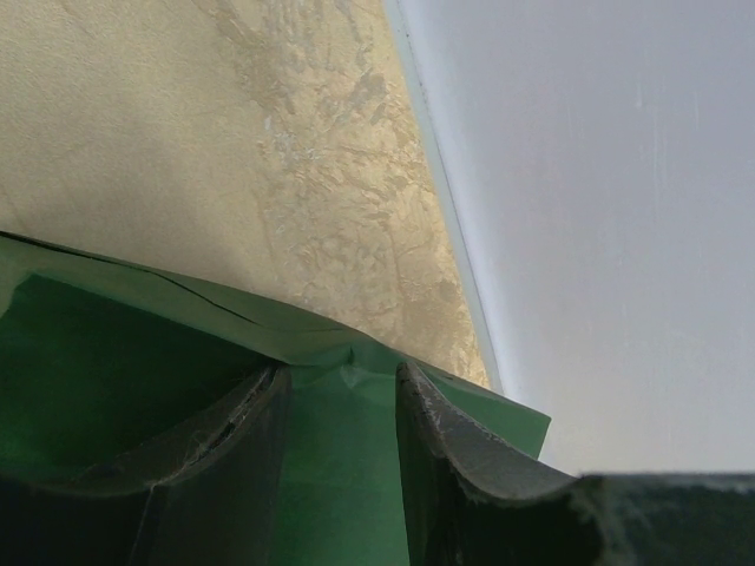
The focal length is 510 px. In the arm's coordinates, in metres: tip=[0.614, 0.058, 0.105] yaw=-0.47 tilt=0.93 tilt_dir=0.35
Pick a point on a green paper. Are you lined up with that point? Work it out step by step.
Green paper: at (94, 367)
Going straight down, the gripper lands at: (299, 352)
Gap right in the image ≈ -0.057 m
Gap up in the image ≈ 0.007 m, ignoring height (the point only appears below the landing spot because of the viewpoint)
Image right, in the arm's axes = (cos(yaw), sin(yaw)) = (cos(-0.47), sin(-0.47)) = (0.892, -0.453)
Image up, in the arm's axes = (-sin(yaw), cos(yaw)) = (0.453, 0.892)
Move = gap right × image right + gap up × image up = -0.057 × (0.892, -0.453) + 0.007 × (0.453, 0.892) = (-0.048, 0.032) m
Target = tip + move = (0.614, 0.058) + (-0.048, 0.032) = (0.566, 0.090) m
Length of the move = √((-0.048)² + 0.032²) = 0.058 m
Lined up (within 0.02 m)? 0.058 ≥ 0.02, so no
